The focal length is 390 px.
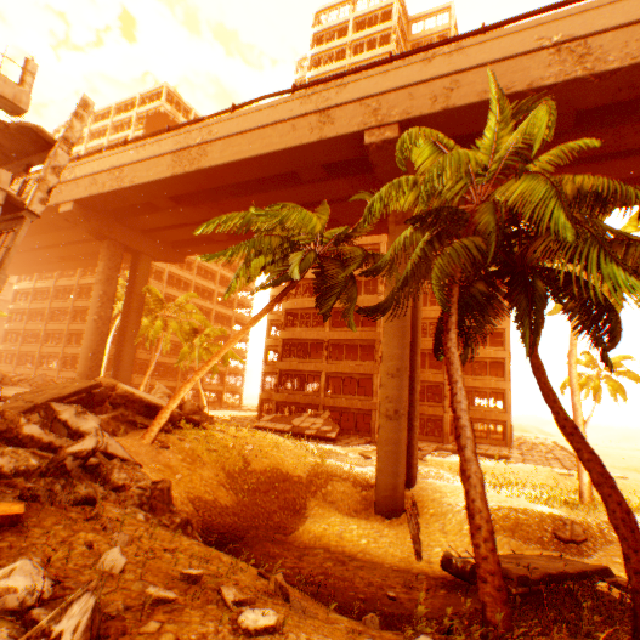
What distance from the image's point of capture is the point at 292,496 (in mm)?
18183

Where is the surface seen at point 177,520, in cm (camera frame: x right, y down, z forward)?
(-339, 477, 918)

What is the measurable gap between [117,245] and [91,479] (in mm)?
26726

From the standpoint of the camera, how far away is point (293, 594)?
648cm

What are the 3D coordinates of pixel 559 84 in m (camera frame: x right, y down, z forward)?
(9.20, -9.08, 15.17)

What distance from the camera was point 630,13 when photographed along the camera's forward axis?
46.6ft

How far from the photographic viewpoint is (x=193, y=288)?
55.2 m

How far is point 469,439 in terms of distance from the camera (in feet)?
25.7

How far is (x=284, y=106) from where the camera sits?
67.1ft

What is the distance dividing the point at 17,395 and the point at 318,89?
1969 centimetres

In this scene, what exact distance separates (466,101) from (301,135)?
311 inches

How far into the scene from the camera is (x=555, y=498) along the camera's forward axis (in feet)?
58.8

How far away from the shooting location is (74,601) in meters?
3.68

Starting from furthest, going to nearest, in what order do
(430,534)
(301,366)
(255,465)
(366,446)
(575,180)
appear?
(301,366), (366,446), (255,465), (430,534), (575,180)

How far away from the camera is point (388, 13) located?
42.4m

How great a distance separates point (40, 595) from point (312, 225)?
10.4 metres

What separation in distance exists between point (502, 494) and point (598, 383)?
26.7 meters

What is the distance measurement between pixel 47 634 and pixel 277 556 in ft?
31.2

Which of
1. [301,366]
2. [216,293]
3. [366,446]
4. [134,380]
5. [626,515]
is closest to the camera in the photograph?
[626,515]

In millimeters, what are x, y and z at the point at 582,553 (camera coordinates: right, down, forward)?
(9739, 8676, 14747)

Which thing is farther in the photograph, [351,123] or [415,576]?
[351,123]

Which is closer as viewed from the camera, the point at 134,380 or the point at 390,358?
the point at 390,358

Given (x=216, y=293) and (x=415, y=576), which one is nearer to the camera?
(x=415, y=576)
